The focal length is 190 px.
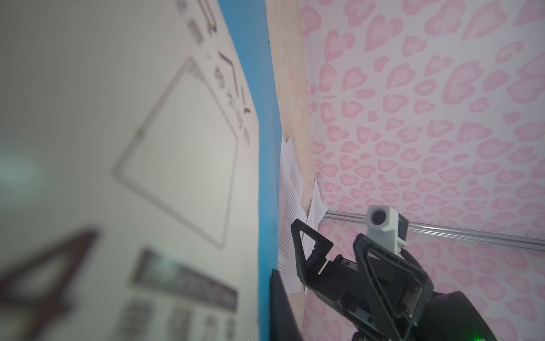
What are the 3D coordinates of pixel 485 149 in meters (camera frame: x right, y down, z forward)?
(0.645, -0.059, 0.556)

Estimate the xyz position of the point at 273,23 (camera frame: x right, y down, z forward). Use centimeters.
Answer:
(1.3, -21.2, 29.3)

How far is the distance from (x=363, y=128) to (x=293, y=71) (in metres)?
0.339

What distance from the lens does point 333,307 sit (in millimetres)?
221

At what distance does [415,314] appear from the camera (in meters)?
0.163

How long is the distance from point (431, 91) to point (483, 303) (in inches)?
28.55

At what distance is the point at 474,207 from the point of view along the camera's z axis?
2.301 ft

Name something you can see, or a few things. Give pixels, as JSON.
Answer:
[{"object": "folder", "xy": [267, 148]}]

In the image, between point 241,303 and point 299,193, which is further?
point 299,193

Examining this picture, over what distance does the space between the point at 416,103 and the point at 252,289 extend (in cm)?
65.7

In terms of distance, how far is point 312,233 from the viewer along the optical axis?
0.873 ft

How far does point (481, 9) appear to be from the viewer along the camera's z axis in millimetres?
375

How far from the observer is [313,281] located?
25.2 cm

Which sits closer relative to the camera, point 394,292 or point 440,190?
point 394,292

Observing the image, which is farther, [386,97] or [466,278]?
[466,278]

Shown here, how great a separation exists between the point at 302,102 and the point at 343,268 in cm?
37.3

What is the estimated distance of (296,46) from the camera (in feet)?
1.364

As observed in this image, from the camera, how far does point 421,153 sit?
62.1cm
